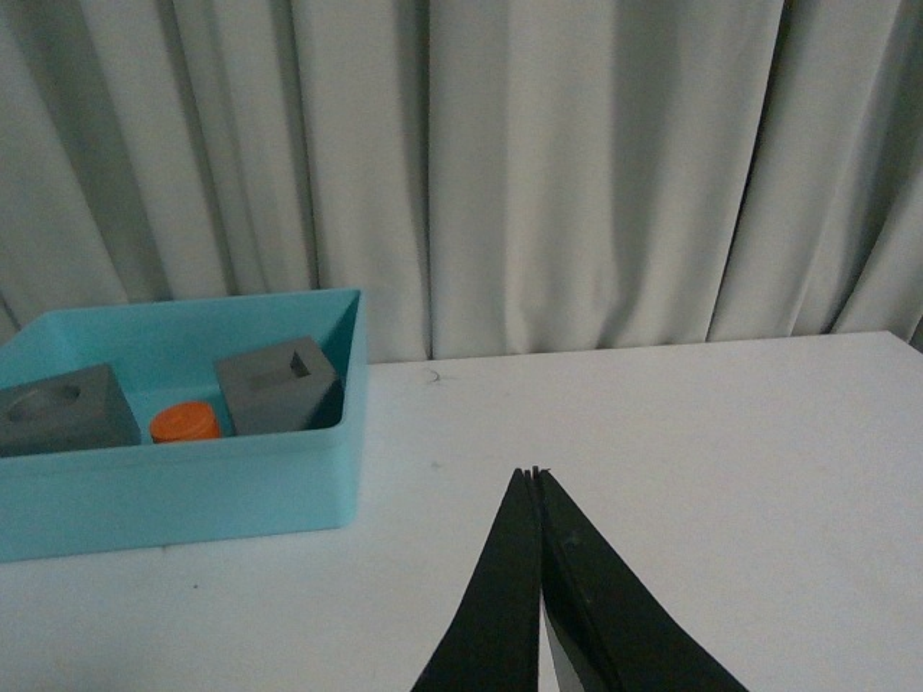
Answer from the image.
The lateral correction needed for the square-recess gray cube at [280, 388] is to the left.
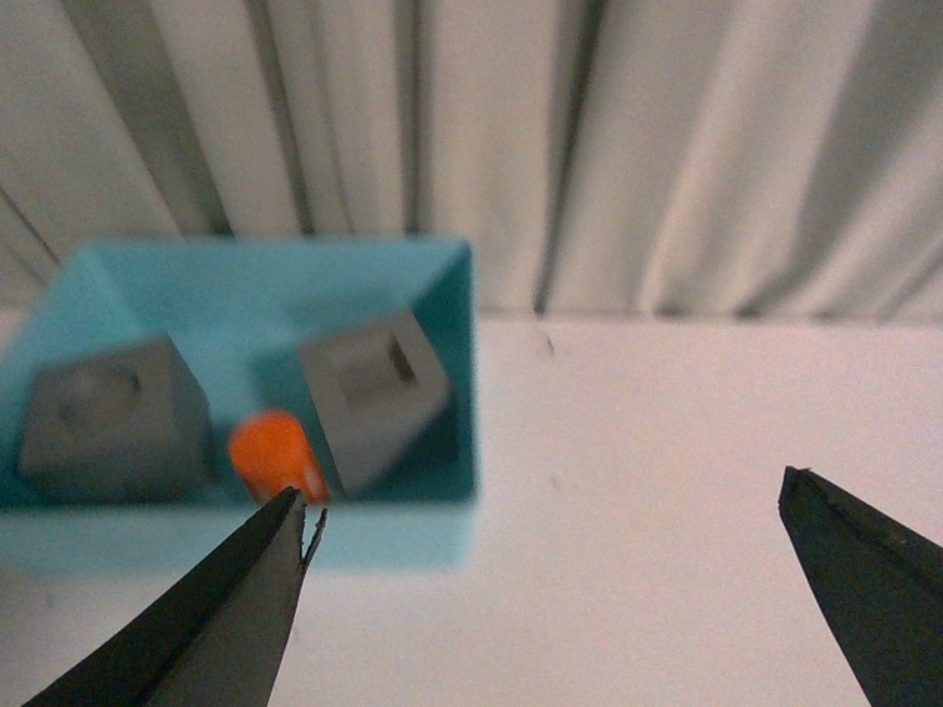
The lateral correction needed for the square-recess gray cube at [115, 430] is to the left.
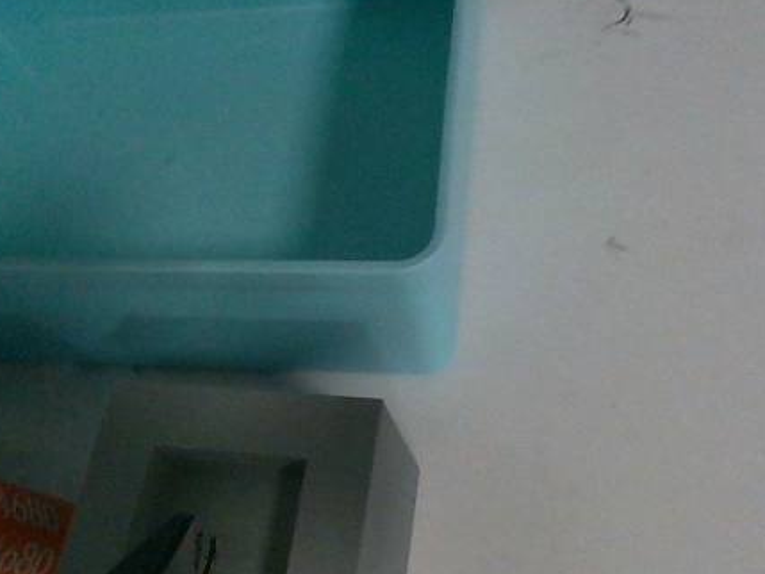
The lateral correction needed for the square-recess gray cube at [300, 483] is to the left.
